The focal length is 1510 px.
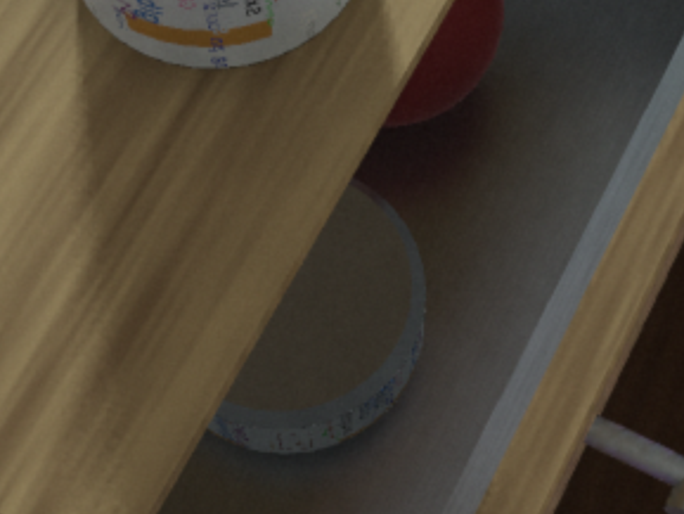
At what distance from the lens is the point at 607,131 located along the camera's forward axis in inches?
19.79

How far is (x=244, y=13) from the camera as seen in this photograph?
0.993 ft

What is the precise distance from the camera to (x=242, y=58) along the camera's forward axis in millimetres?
318

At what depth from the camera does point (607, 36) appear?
51.6 cm

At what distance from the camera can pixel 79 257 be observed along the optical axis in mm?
311
